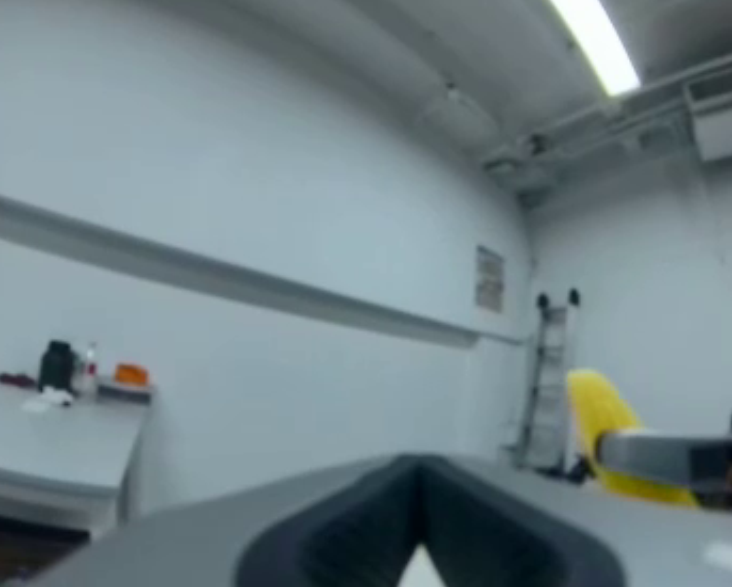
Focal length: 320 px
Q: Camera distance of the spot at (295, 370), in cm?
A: 179.8 cm
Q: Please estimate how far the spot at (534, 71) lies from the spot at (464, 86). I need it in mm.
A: 583 mm
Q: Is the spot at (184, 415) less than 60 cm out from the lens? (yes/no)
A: No
